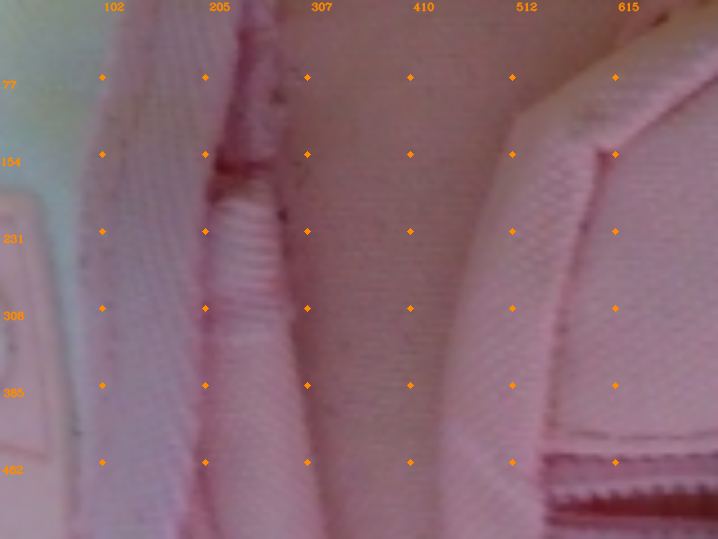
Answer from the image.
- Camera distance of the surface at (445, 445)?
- about 8.4 centimetres
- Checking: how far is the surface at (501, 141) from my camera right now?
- about 8.6 centimetres
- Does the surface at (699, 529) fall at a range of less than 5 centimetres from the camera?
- nope
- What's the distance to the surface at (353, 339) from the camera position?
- about 9.1 centimetres
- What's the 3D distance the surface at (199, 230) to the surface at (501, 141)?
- about 2.6 centimetres
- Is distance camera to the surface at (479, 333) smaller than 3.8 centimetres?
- nope
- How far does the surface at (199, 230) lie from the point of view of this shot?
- about 9.2 centimetres
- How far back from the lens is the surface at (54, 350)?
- about 9.1 centimetres
